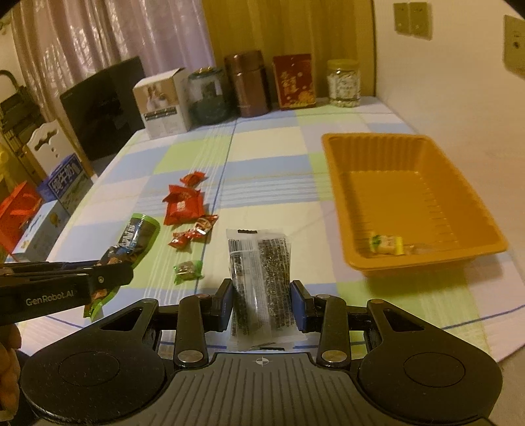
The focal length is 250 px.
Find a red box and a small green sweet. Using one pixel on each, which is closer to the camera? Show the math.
Red box: at (293, 82), depth: about 59.2 cm
Small green sweet: at (186, 270), depth: about 30.8 cm
Comparison: 30.8 < 59.2
Closer to the camera: small green sweet
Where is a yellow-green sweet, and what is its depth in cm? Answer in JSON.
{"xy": [386, 244], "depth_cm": 27.8}
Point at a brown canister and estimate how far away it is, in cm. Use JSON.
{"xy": [249, 83], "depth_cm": 59.6}
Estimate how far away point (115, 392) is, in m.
0.04
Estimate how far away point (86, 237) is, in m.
0.41
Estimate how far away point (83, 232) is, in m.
0.42
